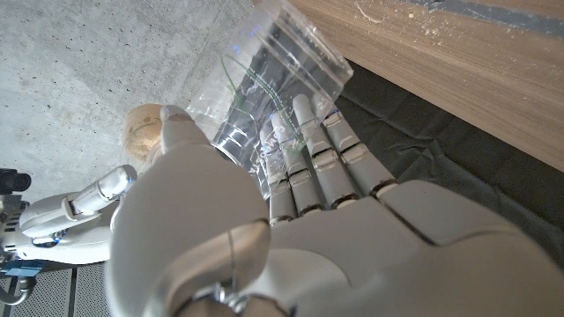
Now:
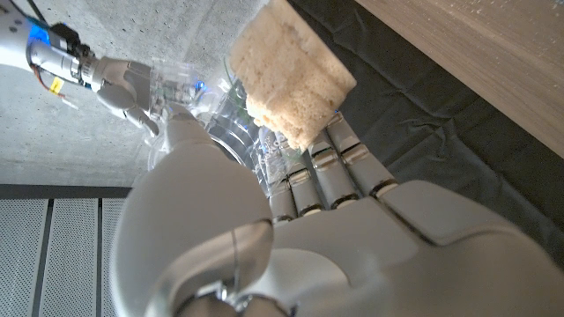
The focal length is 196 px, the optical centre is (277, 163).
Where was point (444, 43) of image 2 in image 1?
[413, 73]
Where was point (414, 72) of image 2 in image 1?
[391, 101]
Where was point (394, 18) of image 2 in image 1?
[364, 58]
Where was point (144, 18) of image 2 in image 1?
[130, 79]
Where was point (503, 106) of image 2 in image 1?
[479, 123]
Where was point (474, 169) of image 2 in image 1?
[468, 184]
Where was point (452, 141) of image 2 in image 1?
[440, 160]
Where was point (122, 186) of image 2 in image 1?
hidden
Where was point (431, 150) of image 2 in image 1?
[422, 171]
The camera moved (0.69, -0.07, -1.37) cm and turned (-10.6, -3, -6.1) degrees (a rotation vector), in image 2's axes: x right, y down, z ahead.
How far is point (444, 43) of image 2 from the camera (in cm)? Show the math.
Match in image 1: (413, 73)
Lens distortion: small, but non-square pixels can throw off triangulation
Depth by eye ≈ 35.2 cm
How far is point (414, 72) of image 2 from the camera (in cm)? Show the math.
Match in image 1: (391, 101)
Lens distortion: small, but non-square pixels can throw off triangulation
Depth by eye ≈ 46.1 cm
